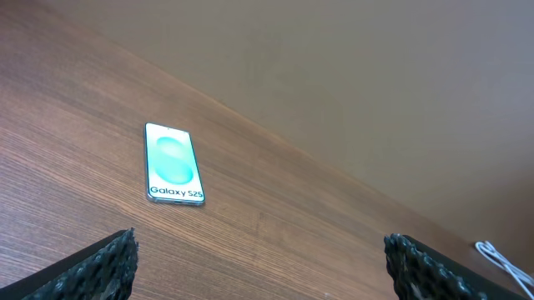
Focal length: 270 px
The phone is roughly 6.8 cm across.
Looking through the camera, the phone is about 34.0 cm away.
